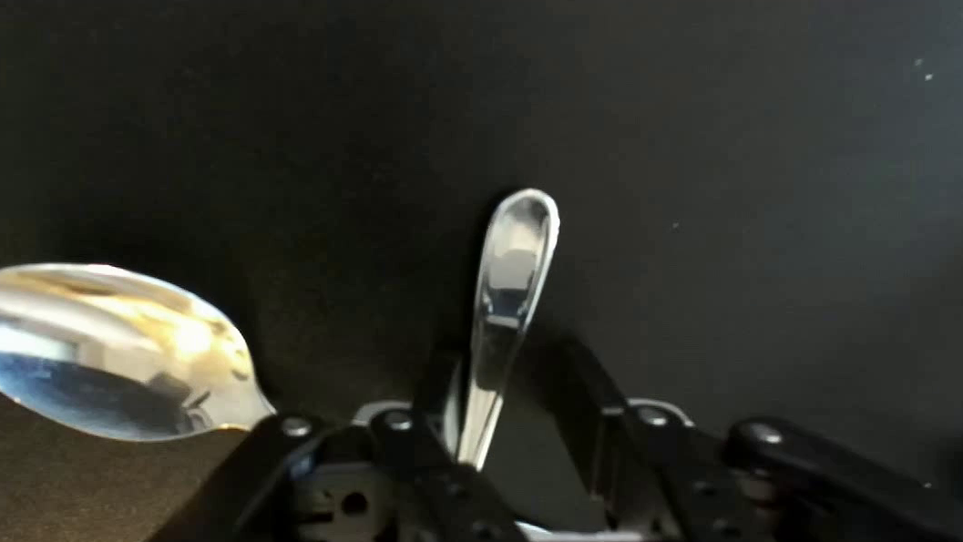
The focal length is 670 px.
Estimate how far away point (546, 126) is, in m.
0.150
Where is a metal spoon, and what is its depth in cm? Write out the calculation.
Pixel: (96, 342)
Endpoints: (85, 432), (130, 271)
Apparent size = √((130 − 85)² + (432 − 271)²) = 167 px
True size ≈ 3.5 cm
Distance = focal length × true size ÷ apparent size = 670 × 3.5 ÷ 167 = 14.0 cm
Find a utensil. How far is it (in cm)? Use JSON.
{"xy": [525, 219], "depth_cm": 15.5}
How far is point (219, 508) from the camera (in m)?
0.099
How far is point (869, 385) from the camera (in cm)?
18.5
